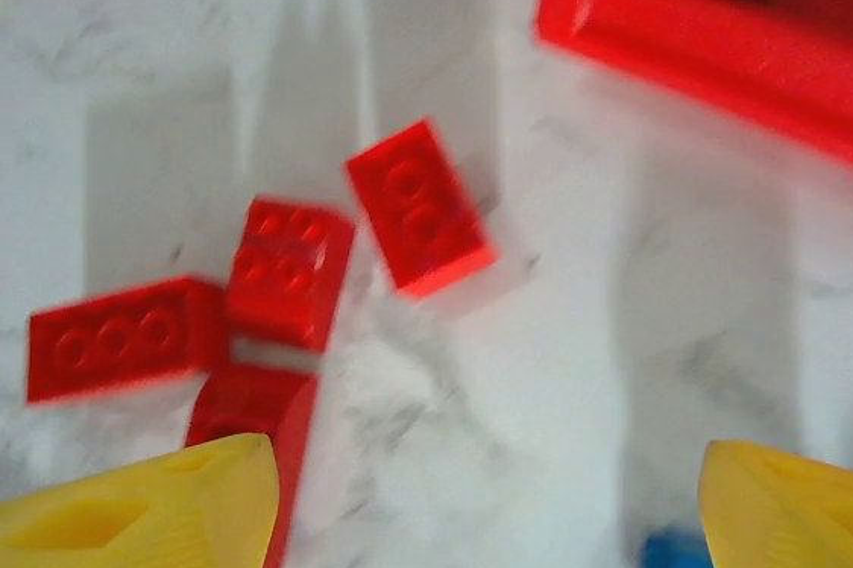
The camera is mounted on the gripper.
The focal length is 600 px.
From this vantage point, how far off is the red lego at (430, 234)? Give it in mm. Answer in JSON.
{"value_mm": 180}
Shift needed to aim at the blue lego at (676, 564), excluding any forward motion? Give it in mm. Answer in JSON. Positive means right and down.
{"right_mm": 44, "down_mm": 55}
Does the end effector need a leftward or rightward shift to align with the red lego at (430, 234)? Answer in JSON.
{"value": "left"}
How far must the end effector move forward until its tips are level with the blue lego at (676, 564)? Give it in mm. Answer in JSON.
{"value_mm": 25}
